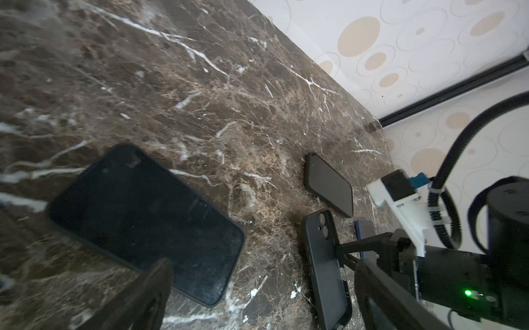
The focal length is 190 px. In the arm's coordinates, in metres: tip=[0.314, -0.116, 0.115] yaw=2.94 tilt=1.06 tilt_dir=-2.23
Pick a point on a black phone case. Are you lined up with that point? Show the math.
Black phone case: at (326, 272)
Going straight down, the gripper lands at: (190, 265)
Gap right in the picture: about 0.196 m
Gap up in the picture: about -0.013 m
Picture right, in the arm's axes = (cos(yaw), sin(yaw)) = (cos(2.94), sin(2.94)) = (-0.980, 0.200)
Picture up, in the arm's axes = (-sin(yaw), cos(yaw)) = (-0.200, -0.980)
Move = gap right * picture right + gap up * picture up = 0.196 * (-0.980, 0.200) + (-0.013) * (-0.200, -0.980) = (-0.189, 0.052) m
New position = tip + move = (0.314, -0.116) + (-0.189, 0.052) = (0.125, -0.064) m
Distance to move = sqrt((-0.189)^2 + 0.052^2) = 0.196 m
Lined up (within 0.02 m)? 0.196 >= 0.02, so no
